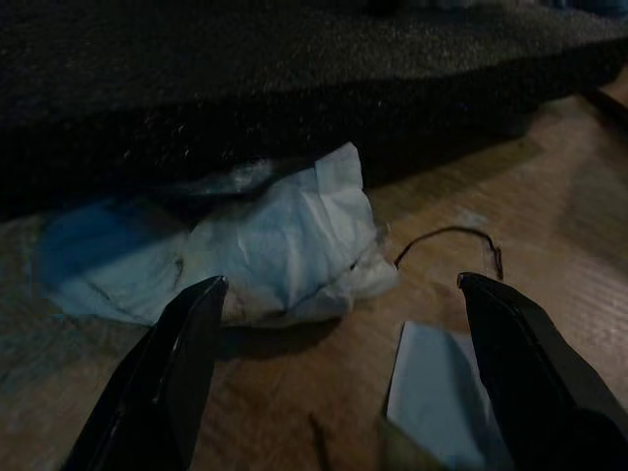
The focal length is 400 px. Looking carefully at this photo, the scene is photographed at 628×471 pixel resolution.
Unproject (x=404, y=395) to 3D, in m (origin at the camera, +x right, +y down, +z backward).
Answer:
(0.026, 0.049, -0.119)

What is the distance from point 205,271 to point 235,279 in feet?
0.036

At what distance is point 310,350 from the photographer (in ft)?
0.429

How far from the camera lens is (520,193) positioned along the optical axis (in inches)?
7.40

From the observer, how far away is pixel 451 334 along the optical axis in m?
0.132

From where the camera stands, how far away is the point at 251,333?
135 mm

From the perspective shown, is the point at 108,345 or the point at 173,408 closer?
the point at 173,408

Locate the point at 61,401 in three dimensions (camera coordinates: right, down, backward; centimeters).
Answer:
(-7.5, 5.0, -11.6)

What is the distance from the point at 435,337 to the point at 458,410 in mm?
28

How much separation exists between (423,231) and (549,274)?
0.163 feet

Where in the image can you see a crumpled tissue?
(285,244)

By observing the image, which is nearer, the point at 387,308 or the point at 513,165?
the point at 387,308

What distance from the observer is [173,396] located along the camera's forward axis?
72mm

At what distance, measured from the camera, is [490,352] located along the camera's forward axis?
0.083 metres

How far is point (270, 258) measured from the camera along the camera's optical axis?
12.0cm

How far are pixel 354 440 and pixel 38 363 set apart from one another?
3.93 inches

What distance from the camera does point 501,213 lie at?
0.585 feet

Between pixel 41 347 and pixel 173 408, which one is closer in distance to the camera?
pixel 173 408
